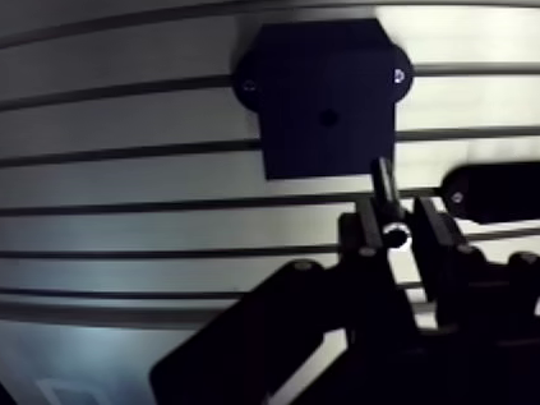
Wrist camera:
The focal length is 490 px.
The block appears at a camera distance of 0.256 m.
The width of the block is 0.108 m.
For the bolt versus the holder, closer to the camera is the bolt.
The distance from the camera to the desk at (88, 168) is 0.358 m.
